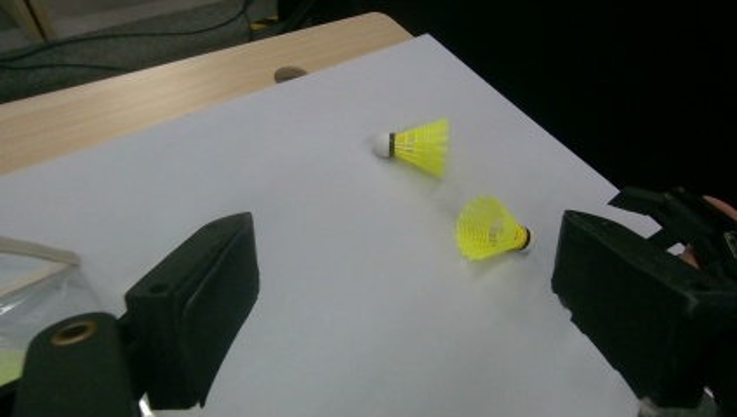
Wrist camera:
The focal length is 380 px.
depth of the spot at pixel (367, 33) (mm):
597
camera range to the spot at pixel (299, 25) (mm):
1495
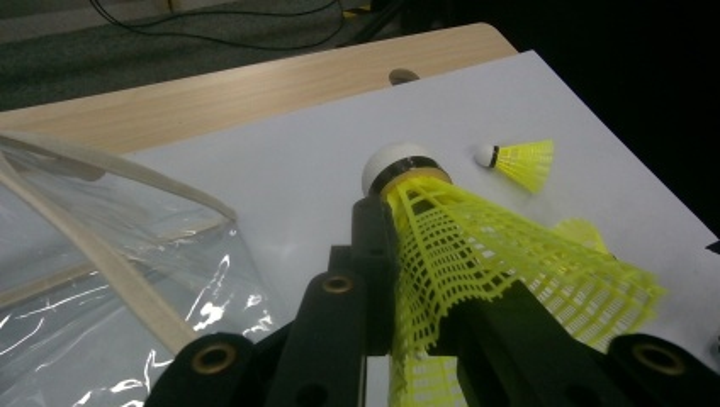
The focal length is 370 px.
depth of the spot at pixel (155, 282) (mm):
301
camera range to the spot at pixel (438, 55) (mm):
577
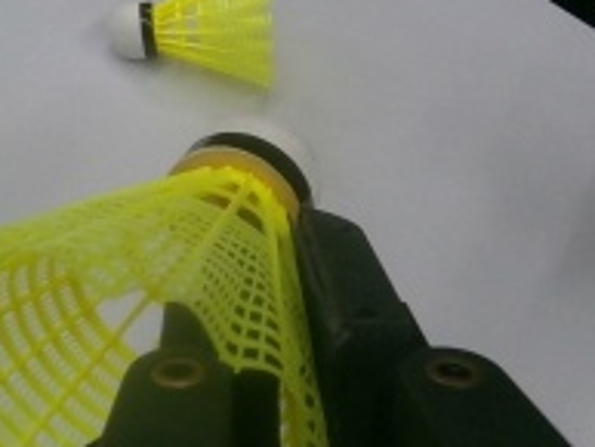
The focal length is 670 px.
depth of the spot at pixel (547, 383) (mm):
308
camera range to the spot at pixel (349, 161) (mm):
340
